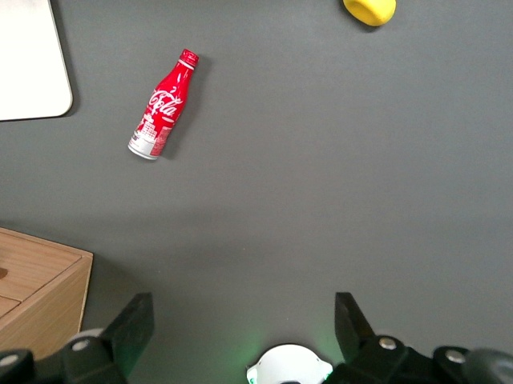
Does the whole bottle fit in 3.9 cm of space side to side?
No

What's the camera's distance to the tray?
51.5 cm

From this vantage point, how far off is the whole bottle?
48.5 cm

